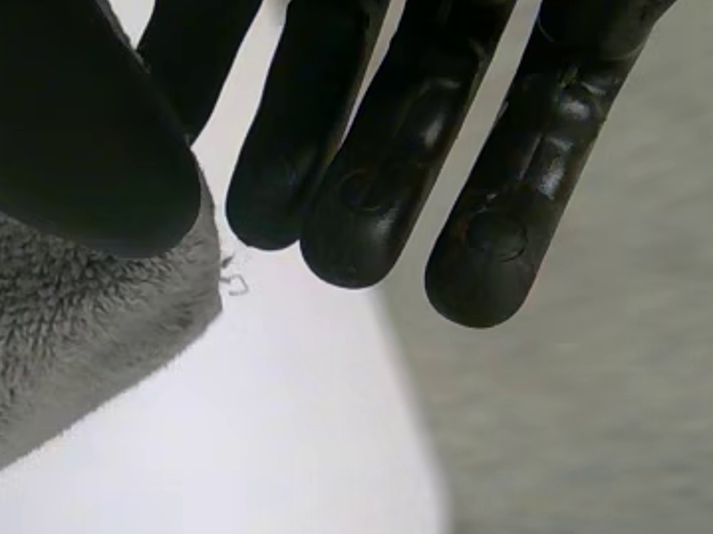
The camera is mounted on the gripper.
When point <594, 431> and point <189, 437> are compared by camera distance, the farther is point <594, 431>.
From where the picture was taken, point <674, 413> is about 68.8 cm away.
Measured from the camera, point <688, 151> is 64.5 cm away.
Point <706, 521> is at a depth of 69.7 cm.
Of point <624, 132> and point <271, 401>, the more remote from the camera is point <624, 132>.
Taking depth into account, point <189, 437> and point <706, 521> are 46.6 cm apart.
